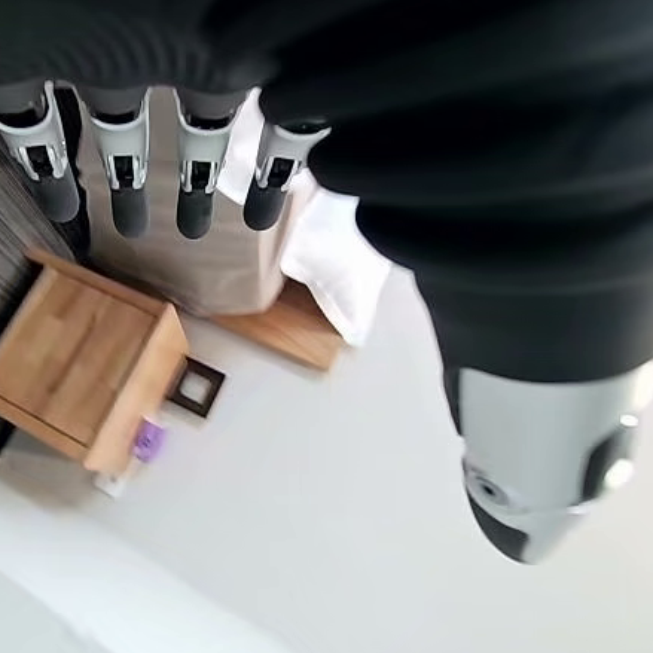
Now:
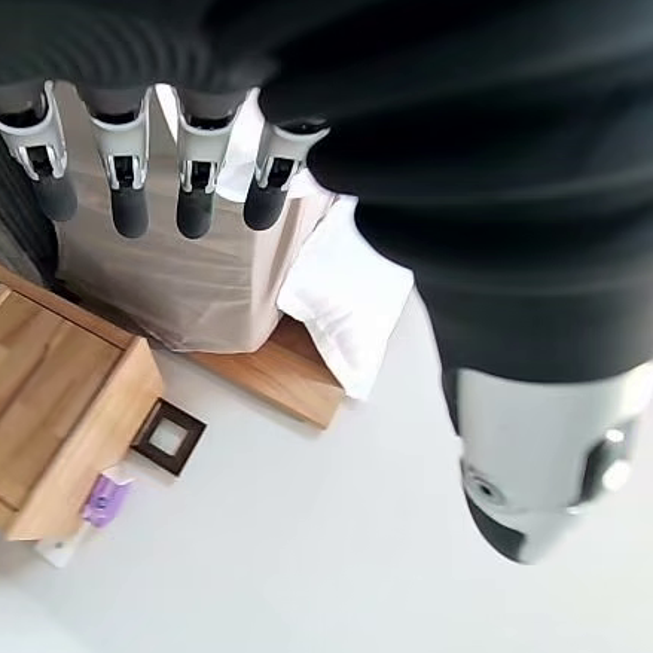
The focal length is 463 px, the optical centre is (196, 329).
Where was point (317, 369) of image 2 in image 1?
[318, 321]
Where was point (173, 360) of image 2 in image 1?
[194, 322]
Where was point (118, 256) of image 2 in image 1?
[146, 238]
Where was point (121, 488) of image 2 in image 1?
[161, 431]
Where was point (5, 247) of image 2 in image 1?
[46, 235]
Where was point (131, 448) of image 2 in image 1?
[165, 398]
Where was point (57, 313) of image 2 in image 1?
[97, 288]
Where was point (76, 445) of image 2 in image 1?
[126, 394]
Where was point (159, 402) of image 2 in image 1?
[186, 359]
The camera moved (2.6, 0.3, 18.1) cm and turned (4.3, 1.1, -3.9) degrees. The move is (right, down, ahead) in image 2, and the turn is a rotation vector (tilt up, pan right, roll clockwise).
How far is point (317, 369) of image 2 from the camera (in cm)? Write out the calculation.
Same point in image 1: (318, 321)
Lens distortion: small
Corrected for the turn = (318, 321) rotated by (-4.3, -1.1, 3.9) degrees = (308, 364)
Shift in x = 308 - 317 = -9 px, too small to triangulate
Estimated depth: about 107.0 cm
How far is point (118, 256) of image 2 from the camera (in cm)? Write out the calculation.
Same point in image 1: (146, 238)
Lens distortion: small
Corrected for the turn = (146, 238) rotated by (-4.3, -1.1, 3.9) degrees = (143, 270)
Shift in x = 143 - 118 = 25 px
Pixels from centre = 143 - 196 = -53 px
Depth = (focal length * move right - pixels from centre * move ahead) / shift = (463 * 2.6 - (-53) * 18.1) / 25 = (1203.8 - (-959.3)) / 25 = 2163.1 / 25 = 86.5 cm
